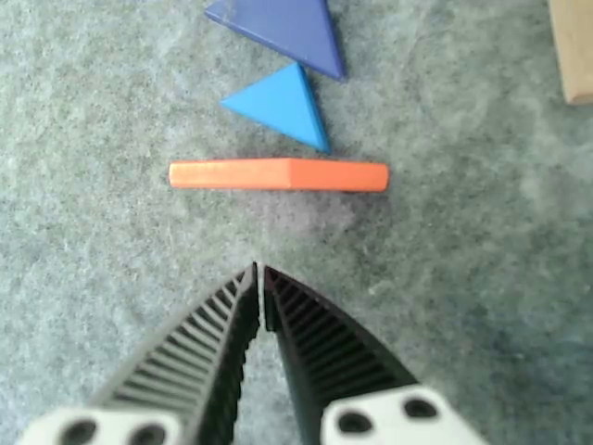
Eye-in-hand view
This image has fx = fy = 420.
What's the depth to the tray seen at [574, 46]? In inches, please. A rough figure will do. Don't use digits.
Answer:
five inches
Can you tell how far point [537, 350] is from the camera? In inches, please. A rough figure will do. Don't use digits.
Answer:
five inches
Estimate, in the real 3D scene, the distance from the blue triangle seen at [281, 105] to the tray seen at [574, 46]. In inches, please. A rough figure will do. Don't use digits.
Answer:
four inches
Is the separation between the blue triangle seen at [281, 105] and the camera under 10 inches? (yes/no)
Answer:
yes
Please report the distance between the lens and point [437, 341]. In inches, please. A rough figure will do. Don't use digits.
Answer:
six inches
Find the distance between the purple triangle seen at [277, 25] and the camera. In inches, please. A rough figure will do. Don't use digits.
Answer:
seven inches
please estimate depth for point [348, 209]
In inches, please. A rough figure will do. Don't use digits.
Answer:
six inches
